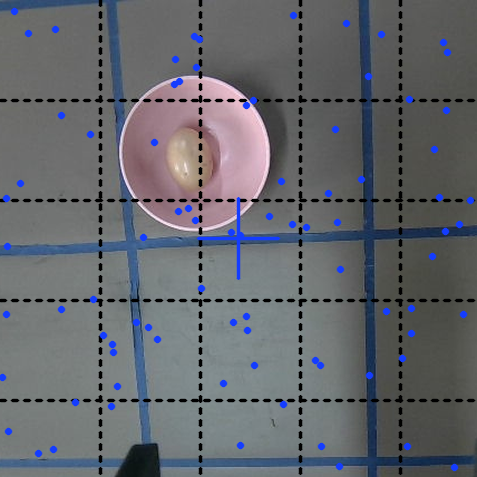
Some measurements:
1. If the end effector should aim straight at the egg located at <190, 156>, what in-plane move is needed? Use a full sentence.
The in-plane displacement between the gripper axis and the egg located at <190, 156> amounts to 89 millimeters to the left and 127 millimeters up.
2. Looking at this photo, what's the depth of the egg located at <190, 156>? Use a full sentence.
The distance from the camera to the egg located at <190, 156> is 473 millimeters.
